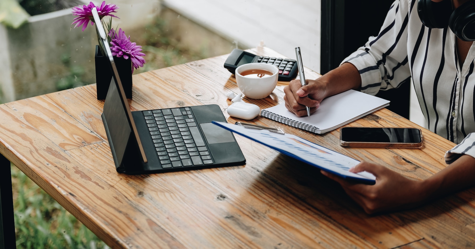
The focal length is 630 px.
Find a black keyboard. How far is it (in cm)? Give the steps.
Location: (177, 138)
Opposite edges: (152, 110), (200, 164)
Span in the image = sqrt((200 - 152)**2 + (164 - 110)**2) = 72 px
Actual span ~ 12.3 cm
Depth = focal length * actual span / span in the image = 630 * 12.3 / 72 = 107.6 cm
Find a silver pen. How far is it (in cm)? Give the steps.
Location: (301, 73)
Opposite edges: (296, 47), (308, 116)
Span in the image = sqrt((308 - 296)**2 + (116 - 47)**2) = 70 px
Actual span ~ 13.5 cm
Depth = focal length * actual span / span in the image = 630 * 13.5 / 70 = 121.5 cm
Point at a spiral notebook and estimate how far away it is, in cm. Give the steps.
Location: (329, 111)
Opposite edges: (260, 115), (389, 102)
Span in the image = sqrt((389 - 260)**2 + (115 - 102)**2) = 130 px
Actual span ~ 24.0 cm
Depth = focal length * actual span / span in the image = 630 * 24.0 / 130 = 116.3 cm
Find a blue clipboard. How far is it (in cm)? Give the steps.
Location: (302, 149)
Opposite edges: (213, 121), (374, 178)
Span in the image = sqrt((374 - 213)**2 + (178 - 121)**2) = 171 px
Actual span ~ 26.0 cm
Depth = focal length * actual span / span in the image = 630 * 26.0 / 171 = 95.8 cm
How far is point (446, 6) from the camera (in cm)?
114.4
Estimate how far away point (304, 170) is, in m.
1.013
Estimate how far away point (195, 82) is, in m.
1.302
